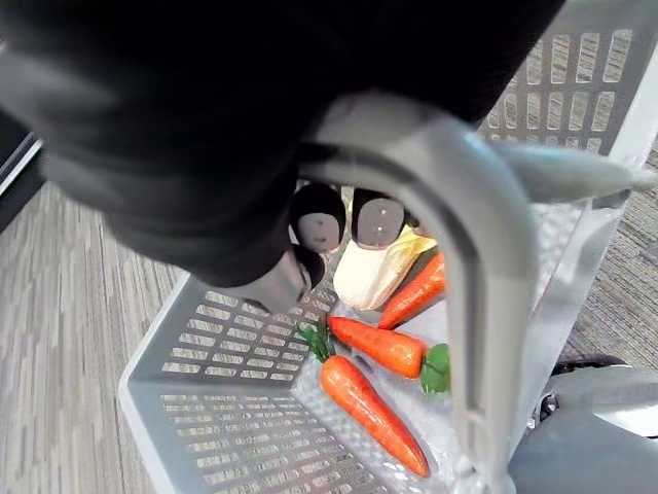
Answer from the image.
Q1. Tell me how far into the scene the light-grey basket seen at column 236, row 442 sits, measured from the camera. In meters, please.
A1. Looks like 0.243m.

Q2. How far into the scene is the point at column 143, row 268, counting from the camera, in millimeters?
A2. The camera is 892mm from the point at column 143, row 268.

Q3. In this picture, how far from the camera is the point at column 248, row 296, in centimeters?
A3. The depth is 9.4cm.

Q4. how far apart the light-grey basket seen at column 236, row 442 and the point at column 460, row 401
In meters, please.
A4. It's about 0.223m.

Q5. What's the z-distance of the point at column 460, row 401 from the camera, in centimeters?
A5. It's about 7.7cm away.

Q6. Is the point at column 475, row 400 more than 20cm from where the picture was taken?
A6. no

